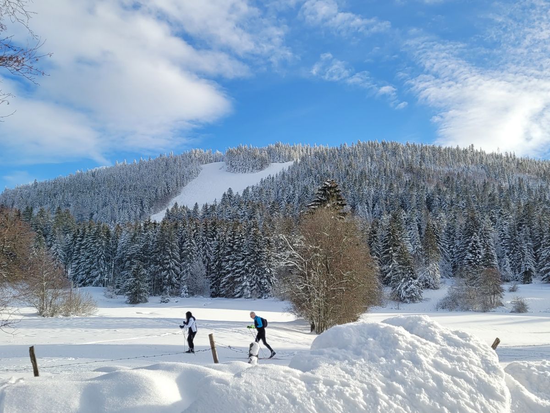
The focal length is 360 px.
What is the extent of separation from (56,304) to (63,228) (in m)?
57.6

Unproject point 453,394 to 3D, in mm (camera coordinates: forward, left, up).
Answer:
(5146, -2606, -2741)

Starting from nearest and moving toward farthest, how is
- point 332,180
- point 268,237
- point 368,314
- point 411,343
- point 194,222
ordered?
point 411,343 → point 332,180 → point 368,314 → point 268,237 → point 194,222

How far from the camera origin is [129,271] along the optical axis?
56.4 meters

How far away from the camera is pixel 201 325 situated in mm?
22077

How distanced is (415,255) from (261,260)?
31.7m

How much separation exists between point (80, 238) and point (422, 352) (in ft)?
241

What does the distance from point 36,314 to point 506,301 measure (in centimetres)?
5467

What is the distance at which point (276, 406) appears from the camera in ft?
14.9

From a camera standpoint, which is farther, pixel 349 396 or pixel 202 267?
pixel 202 267

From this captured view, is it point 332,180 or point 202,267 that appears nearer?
point 332,180

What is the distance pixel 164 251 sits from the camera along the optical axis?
2400 inches

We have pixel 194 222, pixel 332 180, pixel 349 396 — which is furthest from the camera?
pixel 194 222

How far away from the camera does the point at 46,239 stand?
7043 centimetres

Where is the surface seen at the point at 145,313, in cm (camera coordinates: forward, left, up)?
(3388, 1213, -1005)

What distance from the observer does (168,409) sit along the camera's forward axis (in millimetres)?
4964

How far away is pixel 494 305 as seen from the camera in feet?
151

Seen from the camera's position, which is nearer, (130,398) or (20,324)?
(130,398)

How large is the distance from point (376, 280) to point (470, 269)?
35121 mm

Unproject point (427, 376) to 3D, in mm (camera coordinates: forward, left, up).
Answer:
(5275, -2283, -2538)

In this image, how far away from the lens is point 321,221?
22155mm

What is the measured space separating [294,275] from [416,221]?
6002cm

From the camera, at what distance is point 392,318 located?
7203mm
